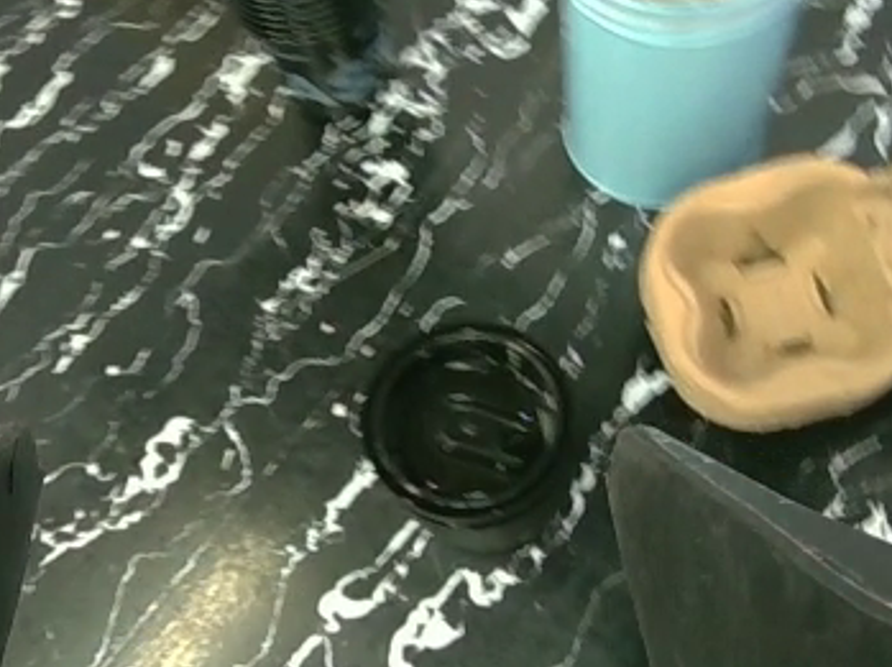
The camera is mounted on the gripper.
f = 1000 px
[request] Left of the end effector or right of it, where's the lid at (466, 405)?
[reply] right
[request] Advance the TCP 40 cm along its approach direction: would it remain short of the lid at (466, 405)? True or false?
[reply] false
